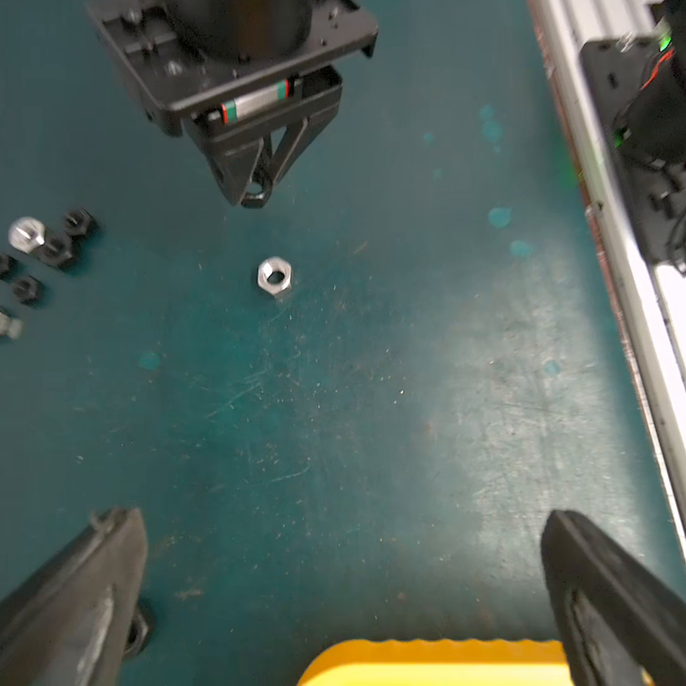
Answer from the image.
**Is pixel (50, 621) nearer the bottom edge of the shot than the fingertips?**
Yes.

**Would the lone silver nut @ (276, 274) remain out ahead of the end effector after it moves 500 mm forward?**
No.

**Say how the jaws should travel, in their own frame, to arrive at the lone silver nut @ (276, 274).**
Left: 49 mm, then down: 41 mm, then forward: 223 mm.

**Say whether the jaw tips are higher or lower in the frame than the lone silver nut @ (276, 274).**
Lower.

